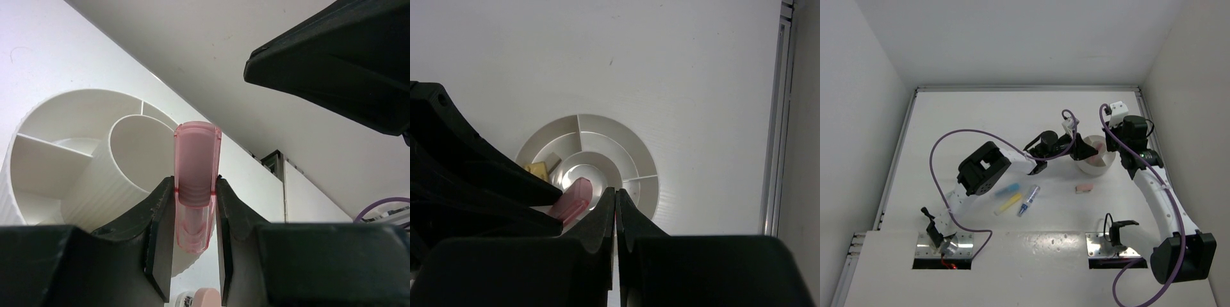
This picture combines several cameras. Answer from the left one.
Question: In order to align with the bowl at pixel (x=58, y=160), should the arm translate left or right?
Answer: left

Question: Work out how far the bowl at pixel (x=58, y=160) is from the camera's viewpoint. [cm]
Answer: 14.9 cm

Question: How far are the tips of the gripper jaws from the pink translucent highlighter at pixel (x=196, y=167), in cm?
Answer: 1.3 cm

